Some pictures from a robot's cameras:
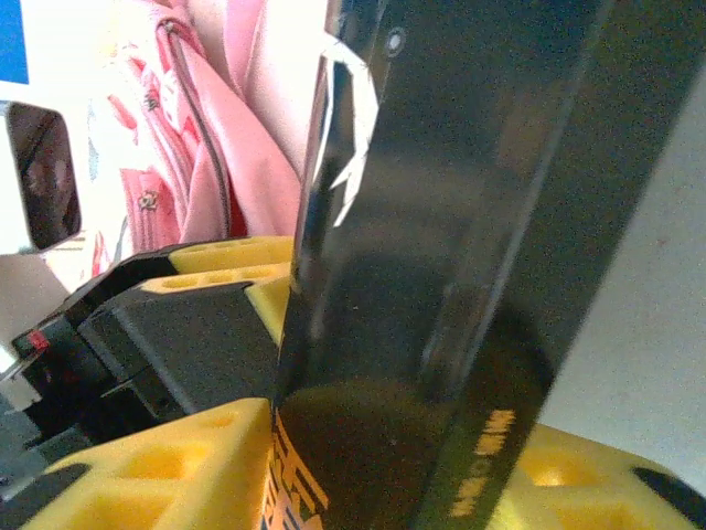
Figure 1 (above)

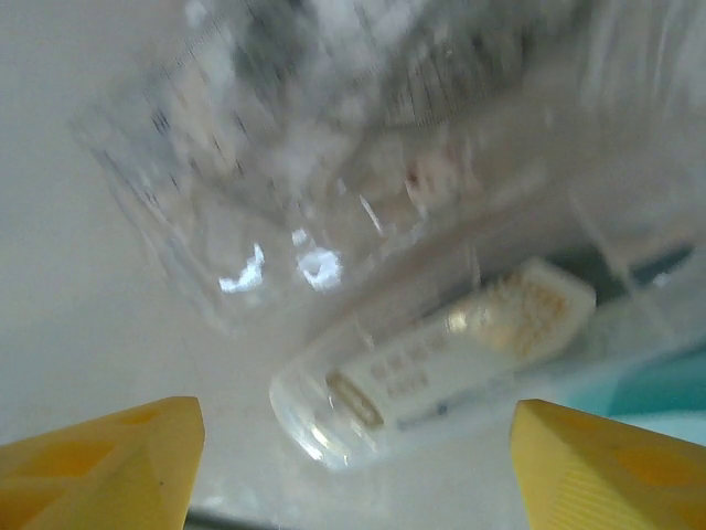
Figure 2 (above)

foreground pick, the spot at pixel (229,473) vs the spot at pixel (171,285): The spot at pixel (171,285).
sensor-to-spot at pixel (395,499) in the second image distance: 16.7 cm.
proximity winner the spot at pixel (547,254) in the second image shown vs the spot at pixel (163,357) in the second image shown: The spot at pixel (547,254) in the second image shown.
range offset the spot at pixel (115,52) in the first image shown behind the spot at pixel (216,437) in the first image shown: 36.1 cm.
